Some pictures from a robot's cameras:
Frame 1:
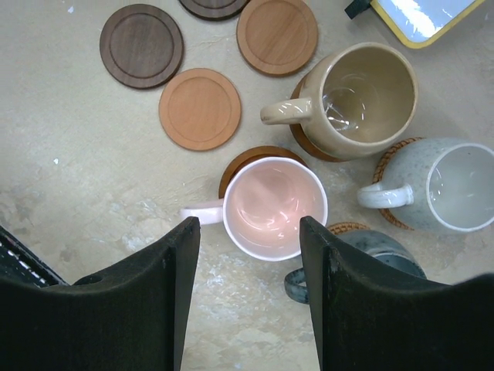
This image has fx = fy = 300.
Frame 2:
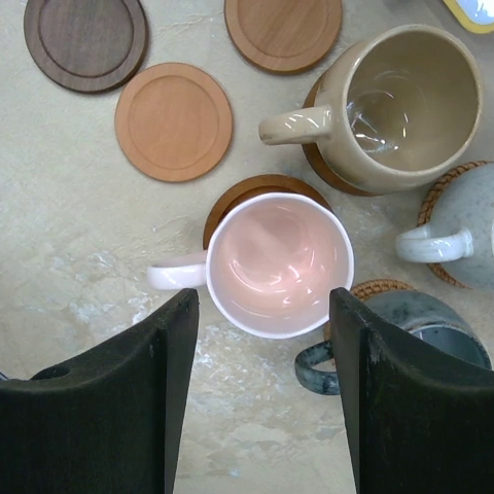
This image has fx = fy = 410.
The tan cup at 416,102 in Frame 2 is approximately 0.13 m in width.
